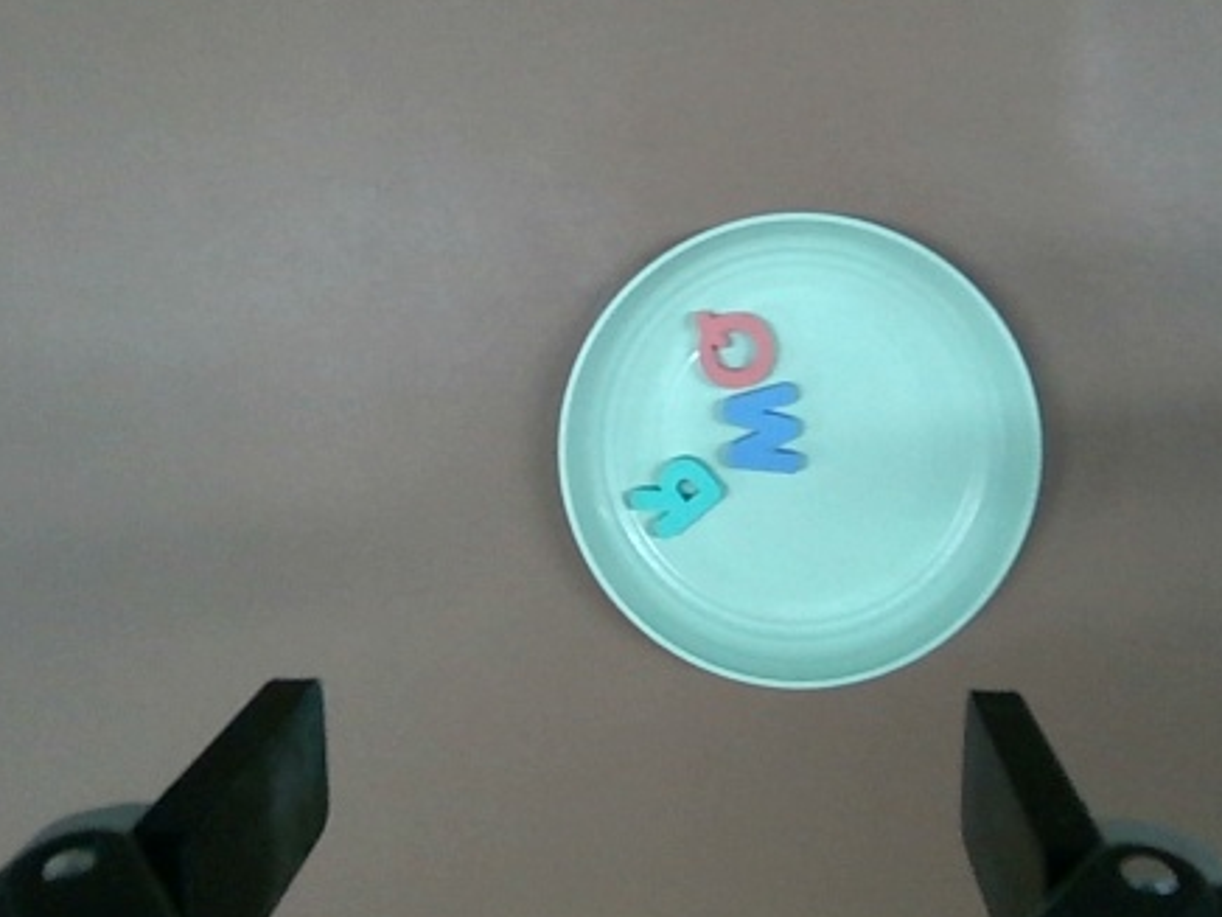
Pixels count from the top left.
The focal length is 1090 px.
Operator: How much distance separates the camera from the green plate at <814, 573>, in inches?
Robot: about 18.7 in
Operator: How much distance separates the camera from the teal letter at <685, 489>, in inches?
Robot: about 18.5 in
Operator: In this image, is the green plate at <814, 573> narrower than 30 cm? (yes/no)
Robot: yes
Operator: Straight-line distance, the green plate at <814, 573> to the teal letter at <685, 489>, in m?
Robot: about 0.067 m
